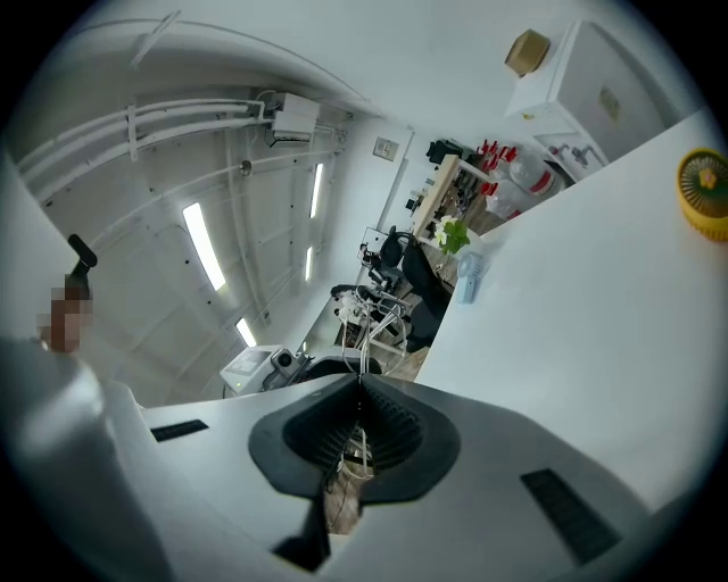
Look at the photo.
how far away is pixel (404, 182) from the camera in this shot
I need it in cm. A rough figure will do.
382 centimeters
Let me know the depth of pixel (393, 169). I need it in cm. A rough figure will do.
369 centimeters
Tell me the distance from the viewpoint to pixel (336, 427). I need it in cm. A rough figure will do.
8 centimeters
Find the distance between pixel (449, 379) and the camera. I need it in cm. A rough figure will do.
39 centimeters
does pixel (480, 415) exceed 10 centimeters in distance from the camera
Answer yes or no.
no
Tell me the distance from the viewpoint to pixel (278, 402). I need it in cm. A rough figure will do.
7 centimeters
